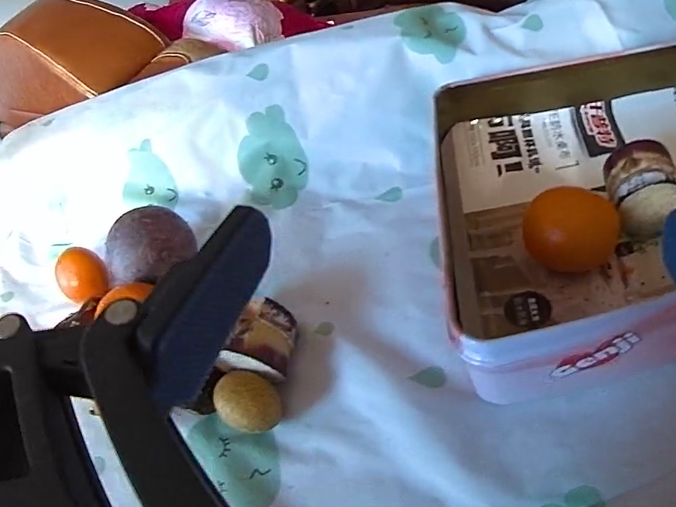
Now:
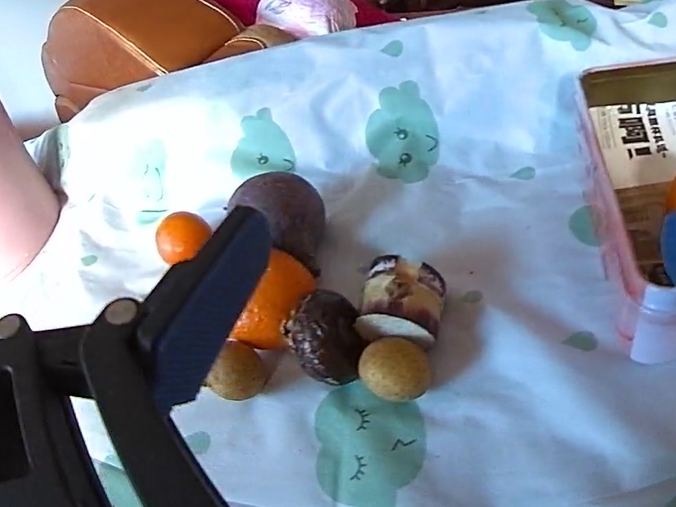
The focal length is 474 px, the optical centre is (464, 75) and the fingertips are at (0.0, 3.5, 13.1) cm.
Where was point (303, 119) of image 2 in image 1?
[180, 149]
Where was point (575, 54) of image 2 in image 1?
[439, 67]
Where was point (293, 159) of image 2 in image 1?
[175, 189]
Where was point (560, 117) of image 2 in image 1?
[427, 134]
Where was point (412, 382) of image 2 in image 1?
[259, 416]
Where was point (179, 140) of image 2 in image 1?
[76, 174]
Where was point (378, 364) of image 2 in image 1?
[226, 398]
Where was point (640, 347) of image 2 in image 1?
[484, 389]
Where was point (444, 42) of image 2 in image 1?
[308, 62]
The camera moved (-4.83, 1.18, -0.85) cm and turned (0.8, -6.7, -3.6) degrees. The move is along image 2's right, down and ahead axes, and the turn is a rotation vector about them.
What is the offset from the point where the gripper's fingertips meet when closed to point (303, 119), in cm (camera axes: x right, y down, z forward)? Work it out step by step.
Same point in image 1: (180, 149)
Lens distortion: too large to triangulate
Depth: about 28.2 cm
Right of the camera: about -10.0 cm
Down from the camera: about 2.7 cm
Offset = (right, down, depth) - fingertips = (-10.0, 2.7, 28.2) - (0.0, 3.5, 13.1) = (-10.0, -0.8, 15.1) cm
Is that point where the fingertips would close? no
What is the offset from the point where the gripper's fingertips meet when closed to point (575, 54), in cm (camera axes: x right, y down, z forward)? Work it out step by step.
Same point in image 1: (439, 67)
Lens distortion: small
Without the rotation = (439, 67) rotated by (-0.8, 6.7, 3.6) degrees = (495, 74)
Shift in x = 495 - 575 = -80 px
Pixels from centre = 495 - 464 = 31 px
Depth = (focal length * move right - pixels from centre * move ahead) / shift = (474 * (-4.83) - 31 * (-0.85)) / (-80) = (-2289.42 - (-26.35)) / (-80) = -2263.07 / (-80) = 28.3 cm
Right of the camera = (x - centre x) * depth / focal length = (575 - 464) * 28.3 / 474 = 6.6 cm
Down from the camera = (y - centre y) * depth / focal length = (54 - 75) * 28.3 / 474 = -1.3 cm
Offset = (right, down, depth) - fingertips = (6.6, -1.3, 28.3) - (0.0, 3.5, 13.1) = (6.6, -4.8, 15.2) cm
Is that point where the fingertips would close? no
